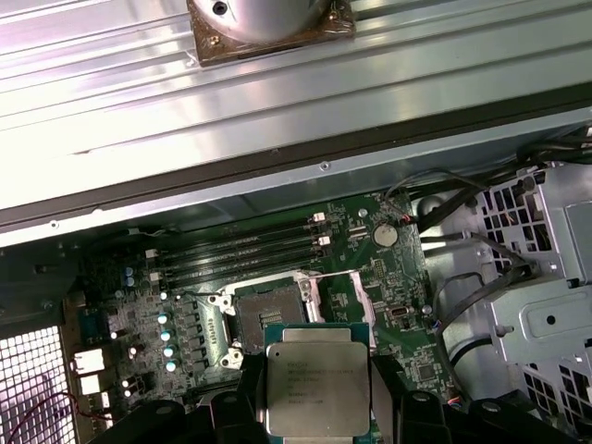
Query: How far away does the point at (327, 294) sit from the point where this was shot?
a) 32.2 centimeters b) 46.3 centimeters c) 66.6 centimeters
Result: a
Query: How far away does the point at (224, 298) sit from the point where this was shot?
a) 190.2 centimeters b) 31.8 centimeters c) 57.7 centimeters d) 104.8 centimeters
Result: b
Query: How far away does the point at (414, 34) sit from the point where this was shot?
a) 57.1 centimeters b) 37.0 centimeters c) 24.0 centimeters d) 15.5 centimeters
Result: b
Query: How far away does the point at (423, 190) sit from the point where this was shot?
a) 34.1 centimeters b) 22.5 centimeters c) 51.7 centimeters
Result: a
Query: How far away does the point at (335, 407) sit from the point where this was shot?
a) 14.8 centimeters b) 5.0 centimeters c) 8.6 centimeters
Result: a
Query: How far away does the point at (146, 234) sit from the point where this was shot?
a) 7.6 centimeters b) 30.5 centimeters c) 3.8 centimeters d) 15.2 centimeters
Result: b
